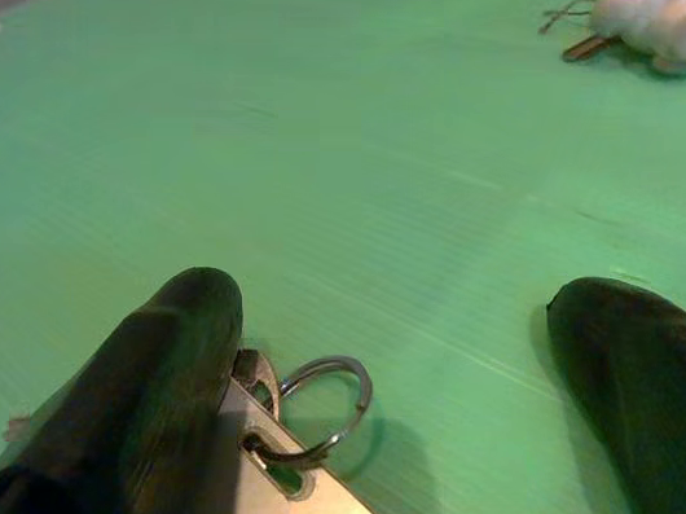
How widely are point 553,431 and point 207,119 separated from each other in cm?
16.1

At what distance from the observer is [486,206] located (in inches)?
5.59

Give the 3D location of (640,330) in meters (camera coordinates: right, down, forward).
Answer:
(0.044, 0.011, 0.075)

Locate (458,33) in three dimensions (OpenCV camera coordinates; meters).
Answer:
(0.048, -0.093, 0.217)

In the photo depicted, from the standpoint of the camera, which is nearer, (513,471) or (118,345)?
(118,345)

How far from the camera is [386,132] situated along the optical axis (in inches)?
6.89

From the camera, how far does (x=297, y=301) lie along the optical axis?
12.9 centimetres

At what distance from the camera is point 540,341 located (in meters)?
0.110

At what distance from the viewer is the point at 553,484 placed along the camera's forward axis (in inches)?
3.47

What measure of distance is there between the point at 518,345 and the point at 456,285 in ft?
0.070

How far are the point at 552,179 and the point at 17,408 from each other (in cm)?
14.5

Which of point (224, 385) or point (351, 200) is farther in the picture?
point (351, 200)

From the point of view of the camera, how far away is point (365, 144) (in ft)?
0.564

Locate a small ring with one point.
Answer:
(322, 409)

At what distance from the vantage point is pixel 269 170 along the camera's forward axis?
0.170 m

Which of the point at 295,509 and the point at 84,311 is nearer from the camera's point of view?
the point at 295,509

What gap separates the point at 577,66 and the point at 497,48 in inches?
1.29

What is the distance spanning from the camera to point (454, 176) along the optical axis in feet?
0.502
